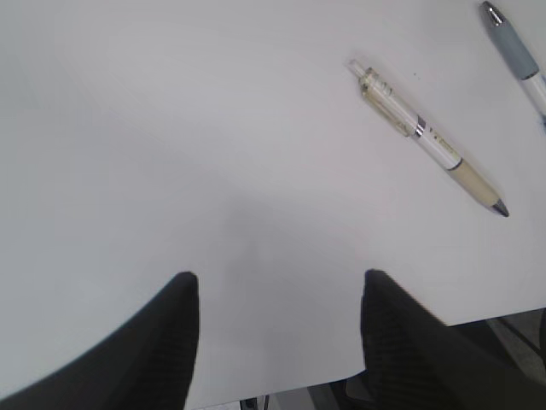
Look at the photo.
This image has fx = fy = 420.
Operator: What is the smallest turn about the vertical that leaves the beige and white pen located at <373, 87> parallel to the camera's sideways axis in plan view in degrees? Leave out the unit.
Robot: 41
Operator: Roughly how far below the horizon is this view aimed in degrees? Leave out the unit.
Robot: 76
